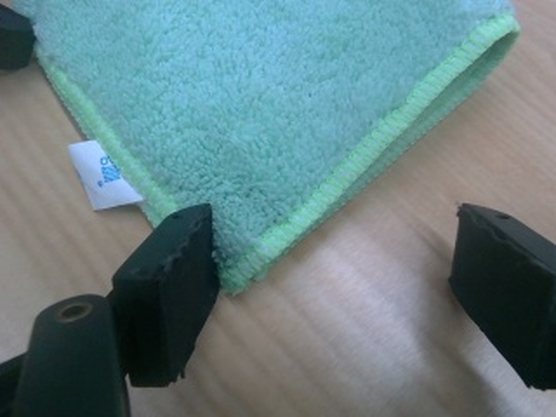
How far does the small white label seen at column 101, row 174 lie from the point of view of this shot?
The small white label seen at column 101, row 174 sits about 0.117 m away.

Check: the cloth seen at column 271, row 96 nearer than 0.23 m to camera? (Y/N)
Y

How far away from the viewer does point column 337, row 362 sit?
Roughly 0.095 m.

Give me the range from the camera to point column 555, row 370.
0.063 m or so.

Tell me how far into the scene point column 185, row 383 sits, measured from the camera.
Estimated at 0.096 m.

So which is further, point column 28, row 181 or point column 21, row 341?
Point column 28, row 181, it's more distant.

